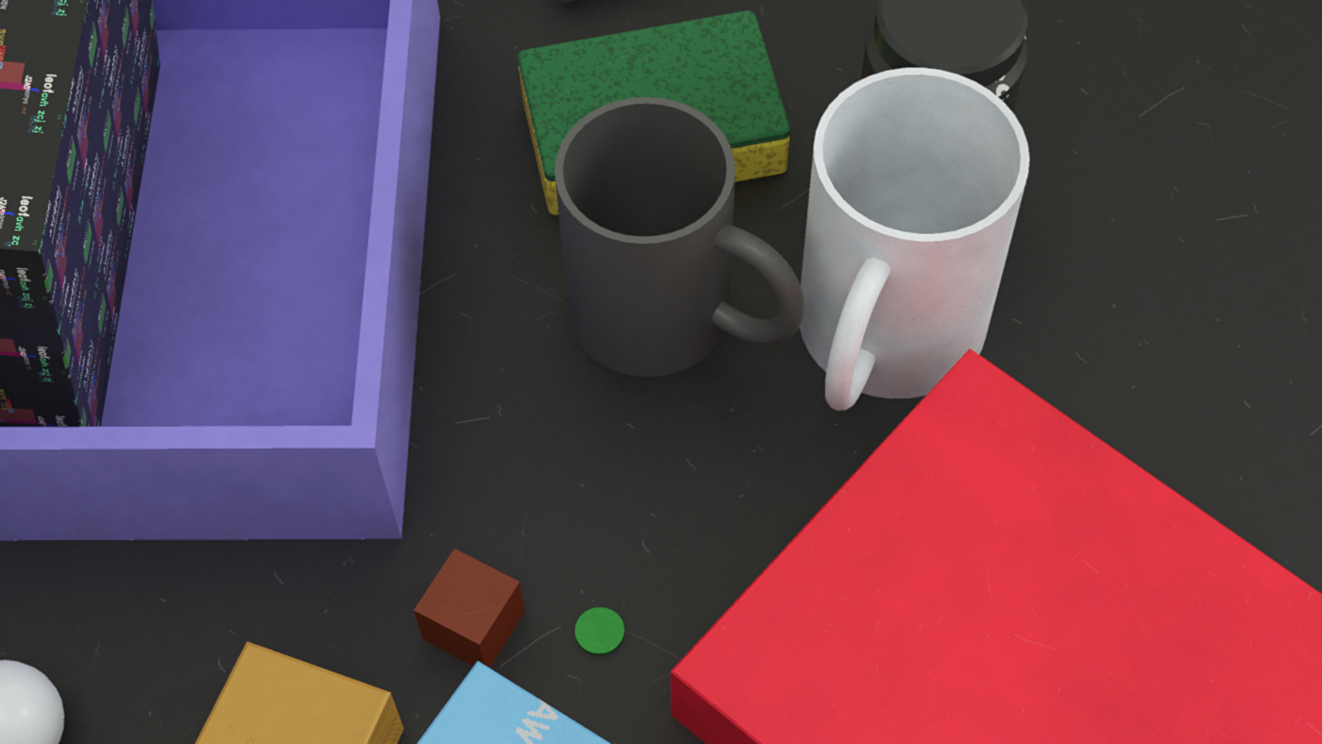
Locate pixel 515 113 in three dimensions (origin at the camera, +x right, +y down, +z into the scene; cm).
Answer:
(-6.4, -11.3, 85.5)

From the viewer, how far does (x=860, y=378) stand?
751mm

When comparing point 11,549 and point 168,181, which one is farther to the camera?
point 168,181

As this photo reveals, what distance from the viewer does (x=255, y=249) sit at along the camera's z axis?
2.680 feet

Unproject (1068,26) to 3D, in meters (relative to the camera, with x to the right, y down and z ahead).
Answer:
(0.183, -0.155, 0.876)

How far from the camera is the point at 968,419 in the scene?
72.5 centimetres

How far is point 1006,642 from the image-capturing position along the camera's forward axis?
68.1 centimetres

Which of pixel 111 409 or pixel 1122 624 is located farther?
pixel 111 409

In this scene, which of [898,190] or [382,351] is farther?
[898,190]

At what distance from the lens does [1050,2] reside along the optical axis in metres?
0.88

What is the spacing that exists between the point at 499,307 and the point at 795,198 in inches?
5.31

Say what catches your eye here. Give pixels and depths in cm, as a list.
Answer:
- block [469, 610]: 70.7 cm
- mug [911, 182]: 77.9 cm

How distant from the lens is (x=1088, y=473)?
2.341 feet

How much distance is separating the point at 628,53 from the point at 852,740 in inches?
12.63

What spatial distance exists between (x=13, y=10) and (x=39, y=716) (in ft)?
0.81

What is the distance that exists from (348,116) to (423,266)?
3.35 inches

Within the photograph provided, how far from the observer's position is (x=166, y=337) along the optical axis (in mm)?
796

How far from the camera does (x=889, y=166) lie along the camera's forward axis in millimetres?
770
